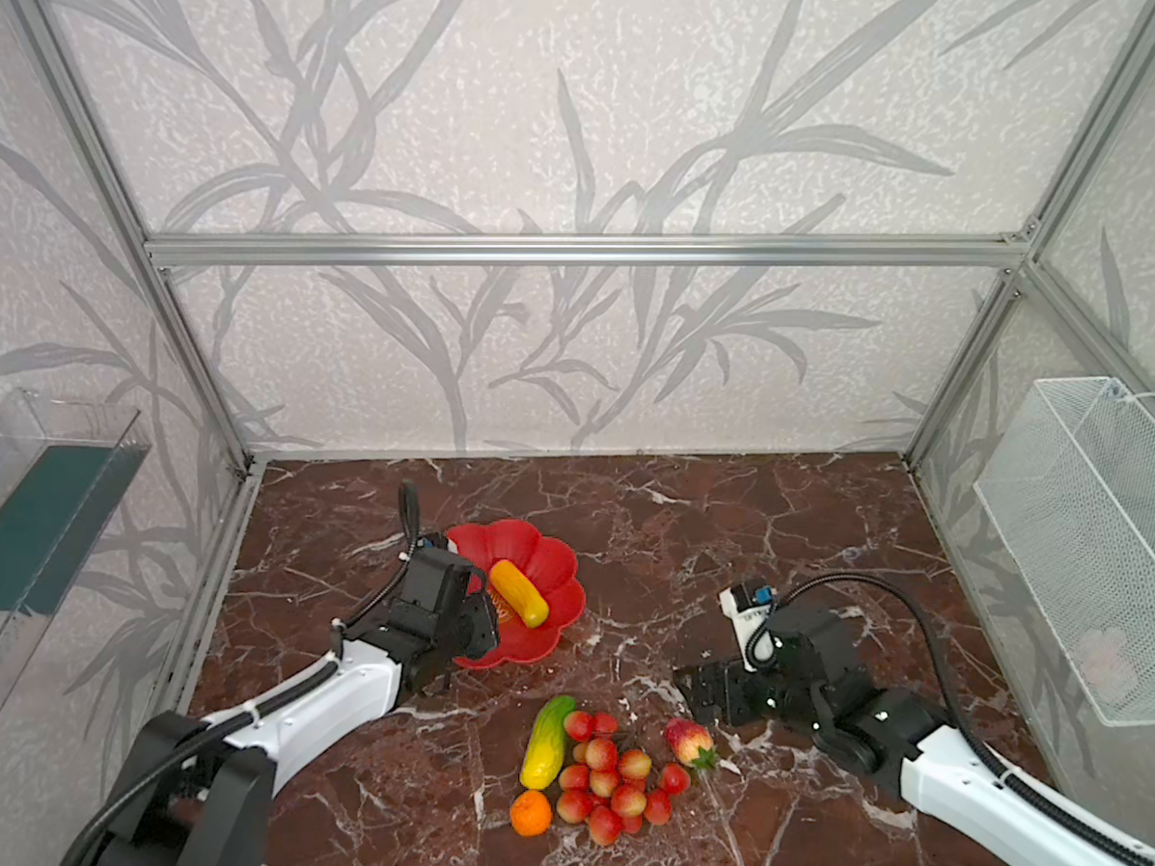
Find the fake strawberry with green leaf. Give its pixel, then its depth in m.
(691, 743), 0.866 m
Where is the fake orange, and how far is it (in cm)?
(530, 813), 81.6 cm
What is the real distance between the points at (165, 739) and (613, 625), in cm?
66.6
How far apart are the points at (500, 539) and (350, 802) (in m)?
0.416
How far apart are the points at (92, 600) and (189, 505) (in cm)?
26.3
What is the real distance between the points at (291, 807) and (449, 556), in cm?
39.2
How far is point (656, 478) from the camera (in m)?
1.211
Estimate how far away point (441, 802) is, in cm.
86.4
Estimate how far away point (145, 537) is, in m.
1.010
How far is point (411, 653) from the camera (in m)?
0.641
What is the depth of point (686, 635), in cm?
101.6
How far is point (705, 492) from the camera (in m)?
1.190
